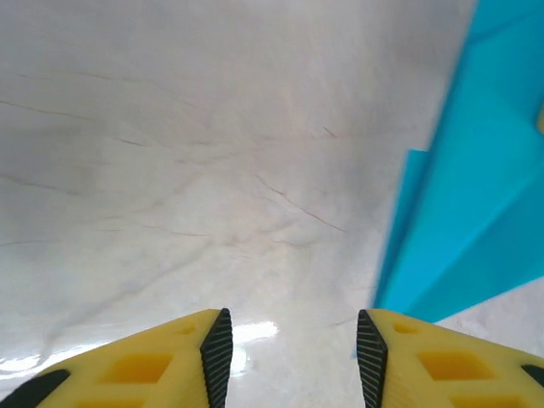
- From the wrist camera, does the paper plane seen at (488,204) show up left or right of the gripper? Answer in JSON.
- {"answer": "right"}
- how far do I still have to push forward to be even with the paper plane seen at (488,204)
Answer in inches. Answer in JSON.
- {"answer_in": 3}
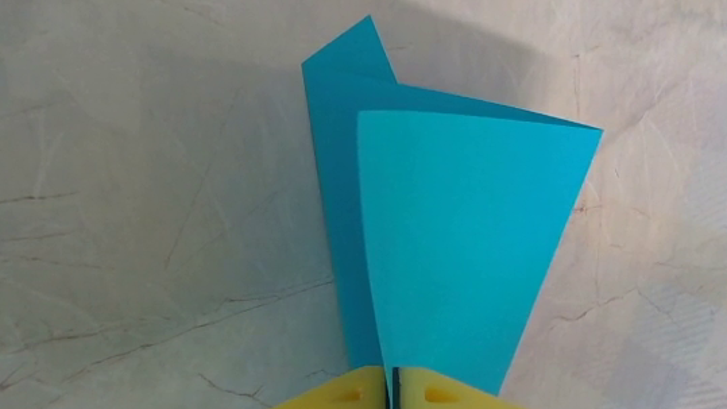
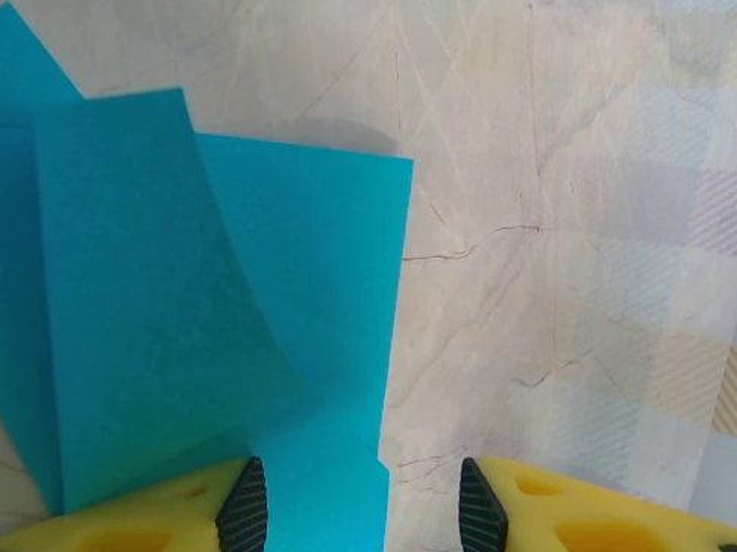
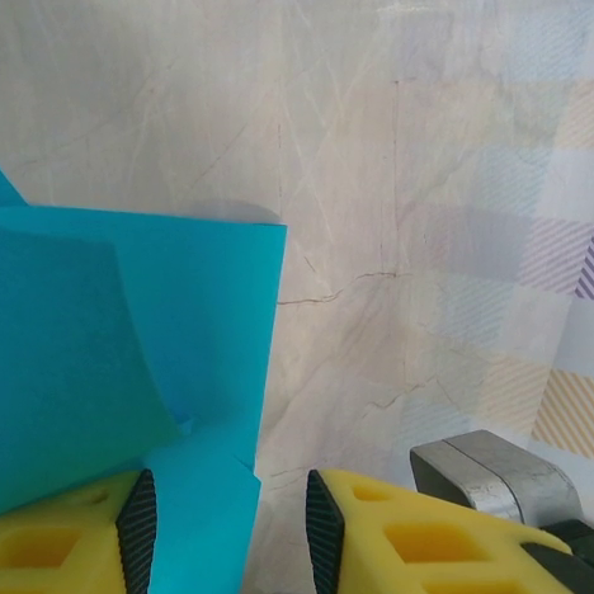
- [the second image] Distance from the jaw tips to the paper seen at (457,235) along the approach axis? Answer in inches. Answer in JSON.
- {"answer_in": 2}
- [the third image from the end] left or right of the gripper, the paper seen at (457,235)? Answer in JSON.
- {"answer": "right"}
